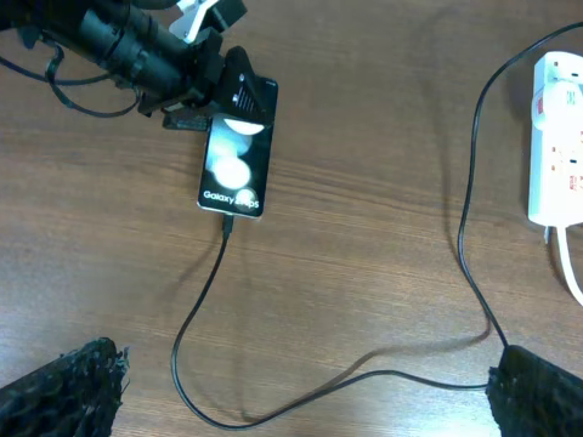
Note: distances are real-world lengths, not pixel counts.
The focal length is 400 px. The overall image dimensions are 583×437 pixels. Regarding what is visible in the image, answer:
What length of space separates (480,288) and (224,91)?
1.092 feet

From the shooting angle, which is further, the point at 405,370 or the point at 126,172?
the point at 126,172

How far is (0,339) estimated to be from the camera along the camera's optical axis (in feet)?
1.353

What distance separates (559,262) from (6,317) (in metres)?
0.595

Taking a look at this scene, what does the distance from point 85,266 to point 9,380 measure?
0.130 meters

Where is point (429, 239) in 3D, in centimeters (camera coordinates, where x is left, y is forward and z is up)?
(-15.3, 43.1, -2.4)

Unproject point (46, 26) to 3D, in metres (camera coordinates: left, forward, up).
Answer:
(0.158, 0.260, 0.125)

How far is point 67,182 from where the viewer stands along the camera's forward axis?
44.6 centimetres

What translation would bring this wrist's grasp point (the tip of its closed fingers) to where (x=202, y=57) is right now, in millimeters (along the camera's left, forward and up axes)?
(81, 246, 173)

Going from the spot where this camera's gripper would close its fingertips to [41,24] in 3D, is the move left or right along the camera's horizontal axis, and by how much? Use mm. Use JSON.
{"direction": "left", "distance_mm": 163}

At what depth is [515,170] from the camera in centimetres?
44.8

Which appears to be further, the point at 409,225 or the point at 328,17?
the point at 328,17

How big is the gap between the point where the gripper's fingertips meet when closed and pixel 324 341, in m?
0.331

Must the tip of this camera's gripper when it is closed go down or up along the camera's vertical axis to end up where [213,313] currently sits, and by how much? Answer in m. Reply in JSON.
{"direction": "down", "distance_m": 0.065}

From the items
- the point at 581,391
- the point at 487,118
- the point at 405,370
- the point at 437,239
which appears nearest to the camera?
the point at 581,391

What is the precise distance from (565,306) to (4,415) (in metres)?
0.499

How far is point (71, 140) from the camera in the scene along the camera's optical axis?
456 millimetres

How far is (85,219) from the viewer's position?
0.437 m

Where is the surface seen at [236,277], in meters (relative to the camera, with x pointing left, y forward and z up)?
(0.058, 0.424, -0.063)

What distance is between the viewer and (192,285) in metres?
0.423

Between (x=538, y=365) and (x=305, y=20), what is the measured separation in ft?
1.633

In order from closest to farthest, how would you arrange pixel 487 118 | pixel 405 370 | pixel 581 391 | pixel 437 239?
pixel 581 391
pixel 405 370
pixel 437 239
pixel 487 118

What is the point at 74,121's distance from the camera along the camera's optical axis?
0.461m

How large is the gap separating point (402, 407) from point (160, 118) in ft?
1.352

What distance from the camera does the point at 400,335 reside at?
41.2 cm

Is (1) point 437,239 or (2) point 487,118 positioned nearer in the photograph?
(1) point 437,239

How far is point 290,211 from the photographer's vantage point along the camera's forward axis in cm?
43.8
